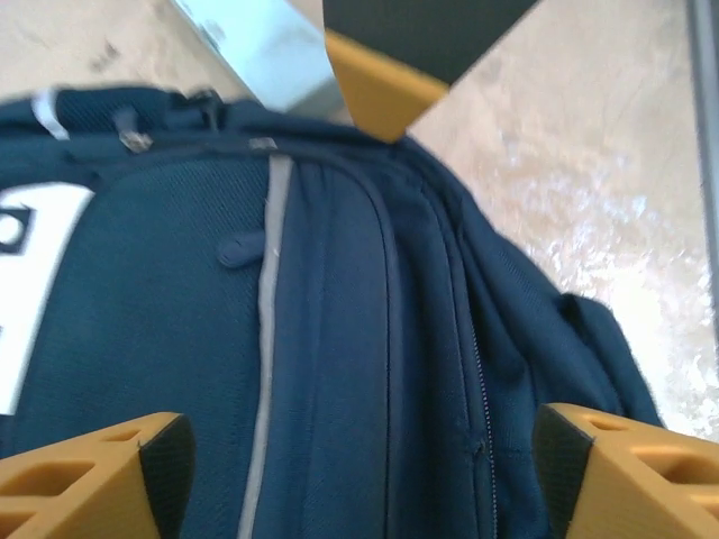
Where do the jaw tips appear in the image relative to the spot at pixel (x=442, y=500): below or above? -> above
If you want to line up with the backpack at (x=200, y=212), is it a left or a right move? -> left
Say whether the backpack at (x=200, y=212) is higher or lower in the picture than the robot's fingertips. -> higher
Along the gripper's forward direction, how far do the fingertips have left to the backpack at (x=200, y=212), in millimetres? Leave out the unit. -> 114
